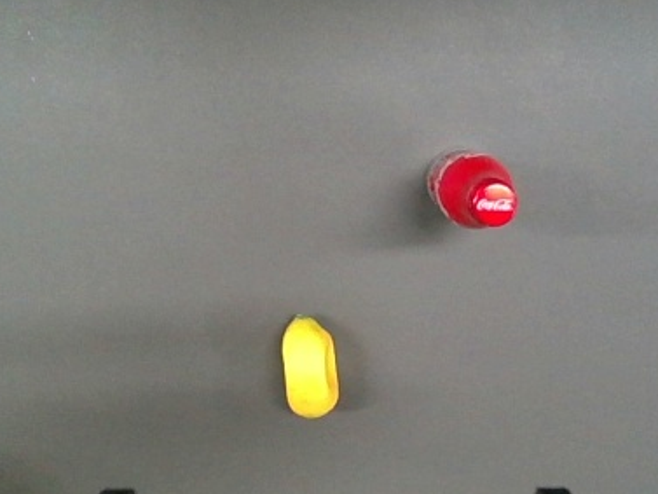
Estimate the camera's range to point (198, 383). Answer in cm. 61.9 centimetres
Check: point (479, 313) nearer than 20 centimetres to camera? no
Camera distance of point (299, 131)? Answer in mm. 574 millimetres
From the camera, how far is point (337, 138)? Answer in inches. 22.6 inches
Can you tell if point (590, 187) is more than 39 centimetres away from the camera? yes
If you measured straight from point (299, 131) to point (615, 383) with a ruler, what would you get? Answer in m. 0.359 metres
